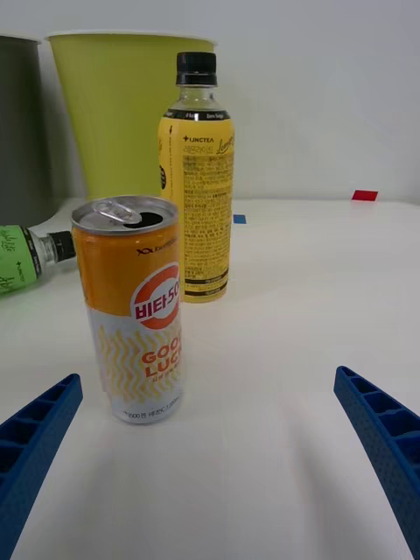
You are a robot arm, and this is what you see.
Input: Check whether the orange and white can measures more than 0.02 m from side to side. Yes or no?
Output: yes
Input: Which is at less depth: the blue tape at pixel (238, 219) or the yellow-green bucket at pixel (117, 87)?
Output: the yellow-green bucket
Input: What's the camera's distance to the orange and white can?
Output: about 0.151 m
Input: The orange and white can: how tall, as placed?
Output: about 0.135 m
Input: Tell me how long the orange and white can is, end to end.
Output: about 0.138 m
